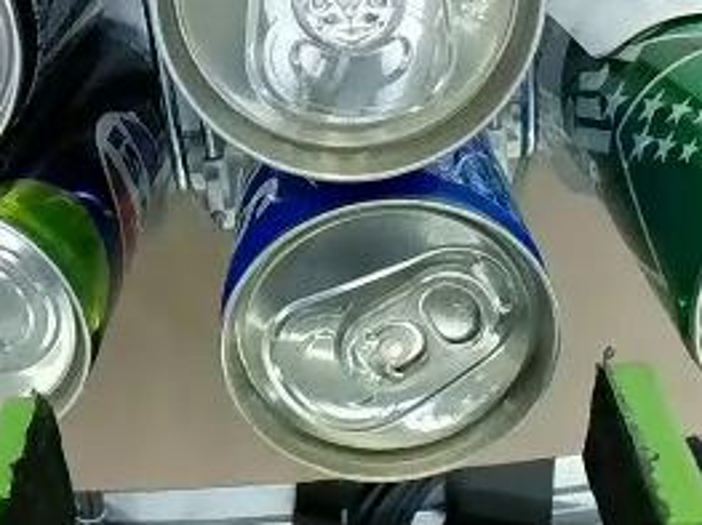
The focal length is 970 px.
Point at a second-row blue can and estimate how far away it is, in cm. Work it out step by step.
Position in the image: (393, 339)
Edges: (222, 338), (553, 294)
Apparent size = √((553 − 222)² + (338 − 294)²) = 334 px
Physical size ≈ 5.0 cm
Distance = focal length × physical size ÷ apparent size = 970 × 5.0 ÷ 334 = 14.5 cm
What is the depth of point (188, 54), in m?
0.12
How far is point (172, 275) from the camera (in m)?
0.30
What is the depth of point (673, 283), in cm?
14.4
